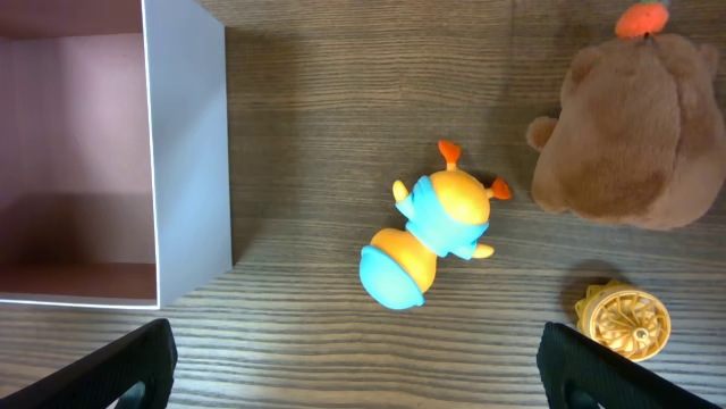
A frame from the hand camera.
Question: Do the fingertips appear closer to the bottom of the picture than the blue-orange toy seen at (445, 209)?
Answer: Yes.

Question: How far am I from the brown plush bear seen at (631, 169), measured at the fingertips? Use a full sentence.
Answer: The brown plush bear seen at (631, 169) sits 0.171 m from the gripper's fingertips.

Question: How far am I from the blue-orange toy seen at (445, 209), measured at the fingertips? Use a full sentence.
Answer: The blue-orange toy seen at (445, 209) sits 0.146 m from the gripper's fingertips.

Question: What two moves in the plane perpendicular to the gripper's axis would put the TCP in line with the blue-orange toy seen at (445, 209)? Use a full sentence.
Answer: The sideways and vertical offset from the gripper's axis to the blue-orange toy seen at (445, 209) is 0.052 m right and 0.027 m down.

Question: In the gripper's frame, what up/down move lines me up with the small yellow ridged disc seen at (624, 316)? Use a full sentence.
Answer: In the gripper frame, the vertical correction needed to align with the small yellow ridged disc seen at (624, 316) is 0.097 m down.

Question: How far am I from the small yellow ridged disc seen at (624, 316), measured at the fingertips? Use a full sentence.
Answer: The small yellow ridged disc seen at (624, 316) sits 0.232 m from the gripper's fingertips.

